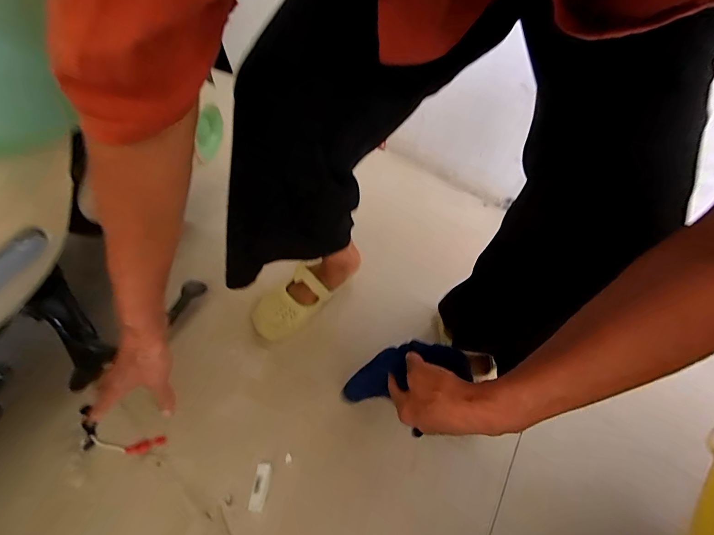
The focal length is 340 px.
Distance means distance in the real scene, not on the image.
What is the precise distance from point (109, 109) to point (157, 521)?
48.6 centimetres

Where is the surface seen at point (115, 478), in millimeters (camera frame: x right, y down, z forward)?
(-322, 282, 458)

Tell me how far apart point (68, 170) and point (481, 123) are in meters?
1.027

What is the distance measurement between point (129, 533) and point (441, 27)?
2.277ft

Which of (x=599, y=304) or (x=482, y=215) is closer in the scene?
(x=599, y=304)

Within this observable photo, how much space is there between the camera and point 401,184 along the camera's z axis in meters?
1.119

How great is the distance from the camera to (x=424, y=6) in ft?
1.094

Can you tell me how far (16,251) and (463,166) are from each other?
104.4 cm

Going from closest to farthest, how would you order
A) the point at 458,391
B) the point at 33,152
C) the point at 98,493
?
the point at 458,391, the point at 33,152, the point at 98,493

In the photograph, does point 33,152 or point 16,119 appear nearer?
point 16,119

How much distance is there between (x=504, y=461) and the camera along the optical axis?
0.546 meters

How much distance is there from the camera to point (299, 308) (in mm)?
629

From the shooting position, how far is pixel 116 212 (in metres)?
0.271

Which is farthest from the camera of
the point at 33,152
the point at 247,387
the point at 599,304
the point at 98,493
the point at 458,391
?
the point at 247,387

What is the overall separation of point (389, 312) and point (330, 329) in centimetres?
18.9

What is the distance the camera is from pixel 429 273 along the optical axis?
41.94 inches

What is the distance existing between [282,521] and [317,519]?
50mm

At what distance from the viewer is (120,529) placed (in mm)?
426

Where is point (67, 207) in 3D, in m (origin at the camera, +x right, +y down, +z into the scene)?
(-0.331, -0.069, 0.384)

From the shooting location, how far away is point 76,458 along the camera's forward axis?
0.464m

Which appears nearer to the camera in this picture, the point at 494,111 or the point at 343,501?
the point at 343,501

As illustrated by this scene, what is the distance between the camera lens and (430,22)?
344 mm

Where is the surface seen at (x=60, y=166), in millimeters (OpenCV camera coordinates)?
(-326, -112, 367)
